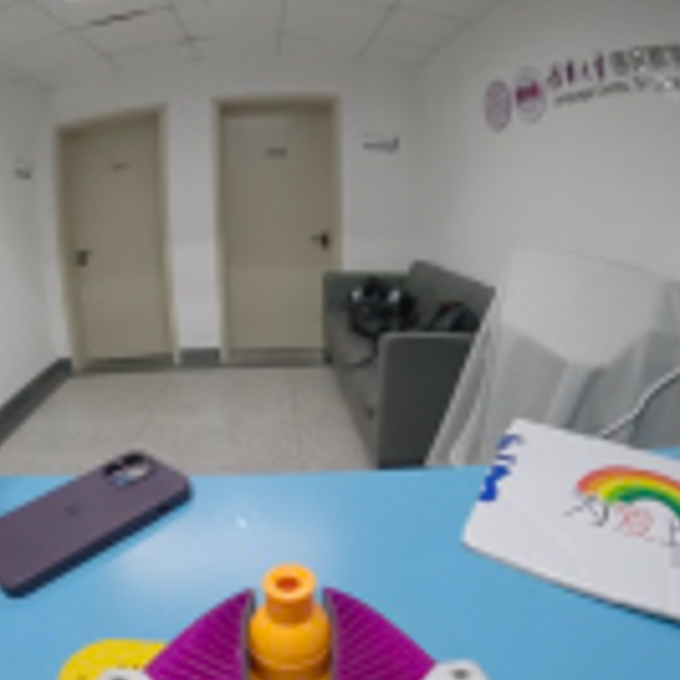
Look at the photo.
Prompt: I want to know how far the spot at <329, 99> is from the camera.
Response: approximately 3.06 metres

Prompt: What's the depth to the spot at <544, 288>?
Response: approximately 0.93 metres

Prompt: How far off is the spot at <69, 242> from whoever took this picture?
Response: approximately 2.96 metres

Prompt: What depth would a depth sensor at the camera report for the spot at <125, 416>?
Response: approximately 2.39 metres

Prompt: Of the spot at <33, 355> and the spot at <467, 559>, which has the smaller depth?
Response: the spot at <467, 559>

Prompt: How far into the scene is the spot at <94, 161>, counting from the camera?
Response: approximately 2.92 metres

